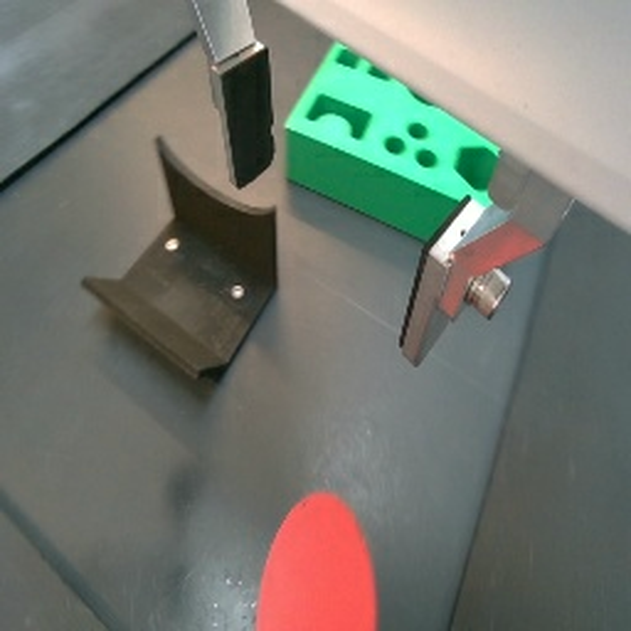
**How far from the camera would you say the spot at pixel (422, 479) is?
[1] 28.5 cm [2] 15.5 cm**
[1] 28.5 cm

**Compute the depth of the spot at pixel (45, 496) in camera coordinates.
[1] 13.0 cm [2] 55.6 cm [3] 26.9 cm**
[3] 26.9 cm

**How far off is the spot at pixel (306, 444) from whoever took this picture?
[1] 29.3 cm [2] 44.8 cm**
[1] 29.3 cm

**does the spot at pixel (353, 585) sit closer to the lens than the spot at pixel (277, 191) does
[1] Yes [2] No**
[1] Yes

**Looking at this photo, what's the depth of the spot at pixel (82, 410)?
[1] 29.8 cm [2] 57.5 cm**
[1] 29.8 cm

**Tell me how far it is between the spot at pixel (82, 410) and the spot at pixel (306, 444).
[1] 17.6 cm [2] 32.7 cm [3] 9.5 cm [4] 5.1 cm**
[1] 17.6 cm

